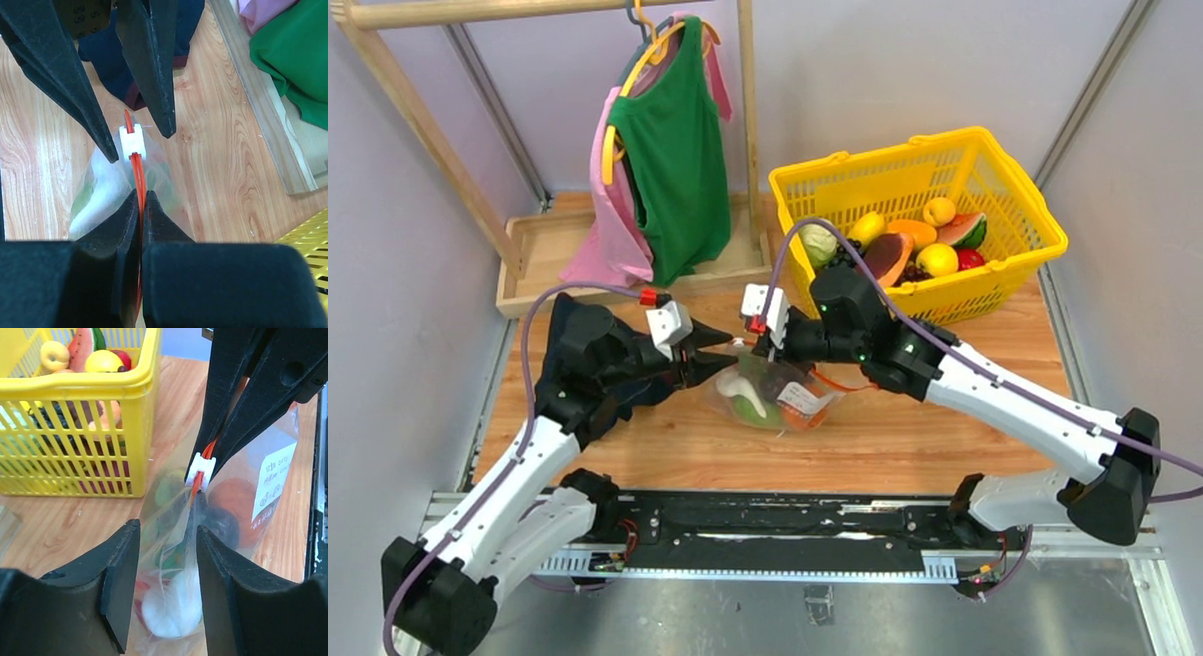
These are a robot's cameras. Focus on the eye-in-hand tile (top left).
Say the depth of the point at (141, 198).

0.127m

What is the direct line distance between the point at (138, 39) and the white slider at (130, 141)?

0.059m

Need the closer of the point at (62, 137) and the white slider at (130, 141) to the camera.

The white slider at (130, 141)

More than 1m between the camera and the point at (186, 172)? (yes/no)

No

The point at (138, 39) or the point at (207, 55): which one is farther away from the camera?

The point at (207, 55)

